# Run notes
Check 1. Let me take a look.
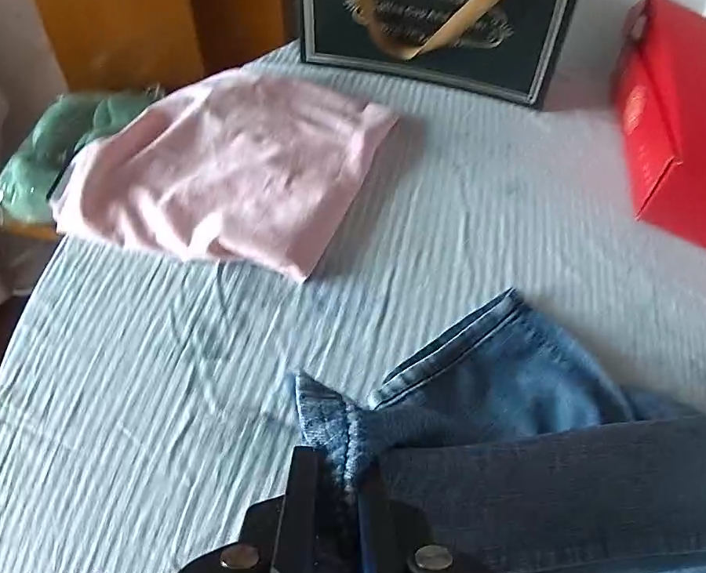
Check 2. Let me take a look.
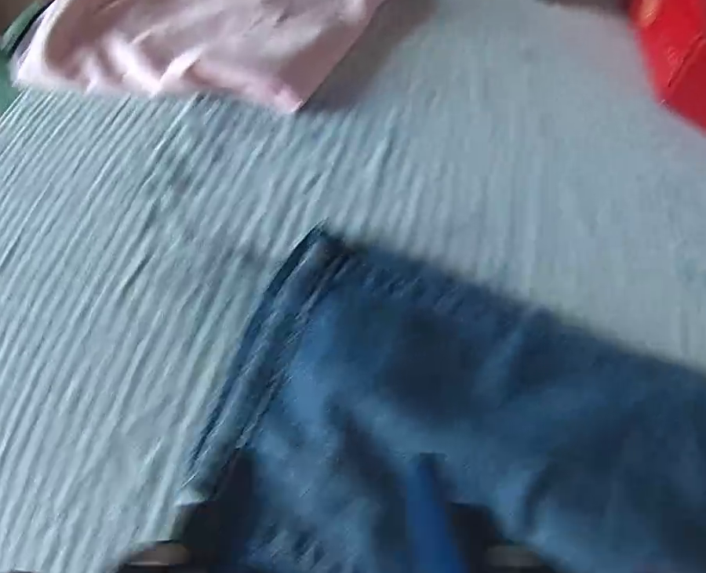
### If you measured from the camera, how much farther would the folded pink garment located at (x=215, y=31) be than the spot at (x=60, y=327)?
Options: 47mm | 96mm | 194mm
96mm

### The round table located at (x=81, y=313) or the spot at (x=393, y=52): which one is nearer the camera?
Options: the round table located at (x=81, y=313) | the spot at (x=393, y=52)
the round table located at (x=81, y=313)

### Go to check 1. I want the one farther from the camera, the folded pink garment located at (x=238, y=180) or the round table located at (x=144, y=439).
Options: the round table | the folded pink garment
the folded pink garment

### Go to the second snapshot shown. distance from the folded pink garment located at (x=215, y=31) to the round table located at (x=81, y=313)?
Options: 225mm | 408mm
225mm

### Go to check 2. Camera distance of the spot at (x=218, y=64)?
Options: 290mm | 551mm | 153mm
290mm

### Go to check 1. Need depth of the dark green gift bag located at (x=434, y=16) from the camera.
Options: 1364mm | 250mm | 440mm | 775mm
440mm

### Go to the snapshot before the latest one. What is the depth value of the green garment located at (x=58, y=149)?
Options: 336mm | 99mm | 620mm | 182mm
620mm

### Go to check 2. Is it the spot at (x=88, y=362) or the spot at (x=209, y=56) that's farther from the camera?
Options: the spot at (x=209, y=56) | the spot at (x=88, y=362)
the spot at (x=209, y=56)

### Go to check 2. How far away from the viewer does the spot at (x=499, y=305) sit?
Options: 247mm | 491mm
247mm

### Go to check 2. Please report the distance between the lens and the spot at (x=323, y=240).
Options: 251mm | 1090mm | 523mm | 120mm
251mm

